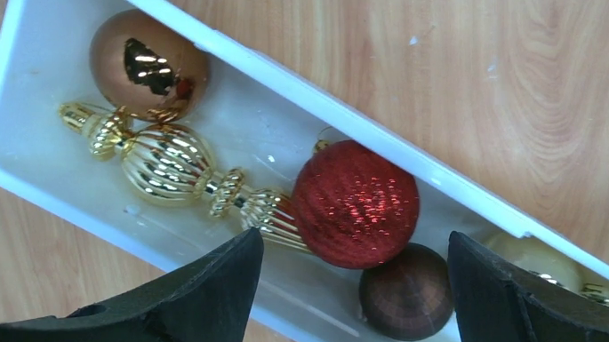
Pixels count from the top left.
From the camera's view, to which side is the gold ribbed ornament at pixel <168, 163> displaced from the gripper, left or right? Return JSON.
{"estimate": "left"}
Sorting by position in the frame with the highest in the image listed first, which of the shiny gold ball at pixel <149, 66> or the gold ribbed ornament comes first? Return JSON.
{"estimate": "the shiny gold ball"}
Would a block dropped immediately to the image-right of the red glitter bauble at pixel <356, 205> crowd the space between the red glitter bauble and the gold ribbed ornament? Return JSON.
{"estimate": "no"}
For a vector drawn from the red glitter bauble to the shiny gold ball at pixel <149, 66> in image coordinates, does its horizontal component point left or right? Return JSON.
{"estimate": "left"}
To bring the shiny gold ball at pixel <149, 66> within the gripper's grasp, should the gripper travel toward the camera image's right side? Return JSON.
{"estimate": "no"}
